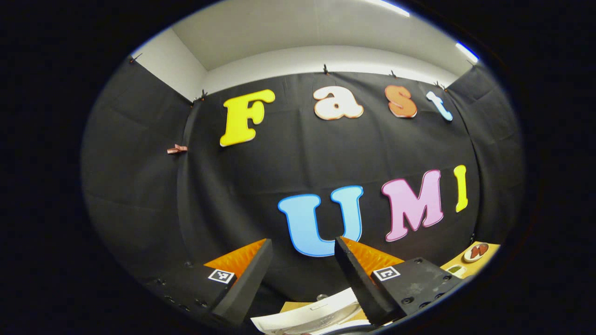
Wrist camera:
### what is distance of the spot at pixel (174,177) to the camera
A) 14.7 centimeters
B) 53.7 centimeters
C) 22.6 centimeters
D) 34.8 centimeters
B

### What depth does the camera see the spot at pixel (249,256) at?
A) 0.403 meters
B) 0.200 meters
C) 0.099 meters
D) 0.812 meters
C

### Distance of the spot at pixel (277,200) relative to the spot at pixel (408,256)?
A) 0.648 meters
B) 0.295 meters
A

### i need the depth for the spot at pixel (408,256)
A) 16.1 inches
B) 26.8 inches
A

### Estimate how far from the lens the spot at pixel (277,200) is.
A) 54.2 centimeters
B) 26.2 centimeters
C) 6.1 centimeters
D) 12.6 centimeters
A

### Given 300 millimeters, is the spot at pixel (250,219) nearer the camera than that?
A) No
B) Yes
A

